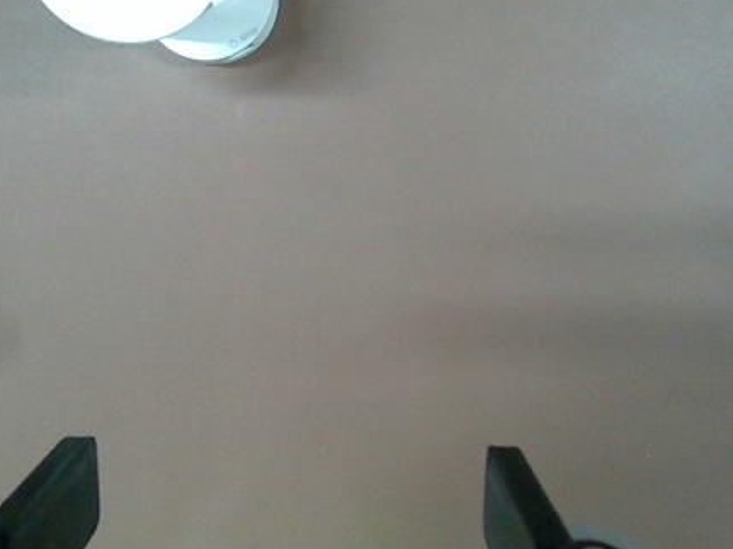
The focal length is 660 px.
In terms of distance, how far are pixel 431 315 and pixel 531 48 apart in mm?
262

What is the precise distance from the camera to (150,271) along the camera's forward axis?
628 mm

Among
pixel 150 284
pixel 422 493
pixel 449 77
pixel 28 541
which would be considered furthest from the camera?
pixel 422 493

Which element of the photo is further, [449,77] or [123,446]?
[123,446]

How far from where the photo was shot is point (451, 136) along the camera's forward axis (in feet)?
1.98

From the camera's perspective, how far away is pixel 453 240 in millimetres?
625

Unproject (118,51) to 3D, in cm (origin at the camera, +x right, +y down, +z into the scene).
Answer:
(-22.9, -20.5, 58.3)

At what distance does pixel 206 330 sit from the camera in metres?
0.64

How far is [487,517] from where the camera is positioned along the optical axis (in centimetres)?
15.2

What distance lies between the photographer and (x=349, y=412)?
2.173ft

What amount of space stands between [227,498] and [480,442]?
0.26 m

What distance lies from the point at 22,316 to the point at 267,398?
0.26 m

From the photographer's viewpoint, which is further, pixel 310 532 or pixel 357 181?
pixel 310 532

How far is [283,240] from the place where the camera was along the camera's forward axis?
0.62 meters

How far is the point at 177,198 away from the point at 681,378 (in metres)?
0.52

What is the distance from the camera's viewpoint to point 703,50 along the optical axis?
58.9cm

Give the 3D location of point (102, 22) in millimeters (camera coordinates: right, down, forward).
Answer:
(-150, -143, 359)

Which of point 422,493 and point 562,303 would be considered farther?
point 422,493

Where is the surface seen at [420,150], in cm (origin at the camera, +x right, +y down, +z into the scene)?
(5.0, -11.5, 60.6)

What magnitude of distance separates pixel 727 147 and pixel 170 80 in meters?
0.51

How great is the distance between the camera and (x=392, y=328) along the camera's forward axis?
64.4 cm

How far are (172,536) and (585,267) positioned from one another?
19.65 inches

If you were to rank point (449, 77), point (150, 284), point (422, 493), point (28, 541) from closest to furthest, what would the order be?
point (28, 541) → point (449, 77) → point (150, 284) → point (422, 493)
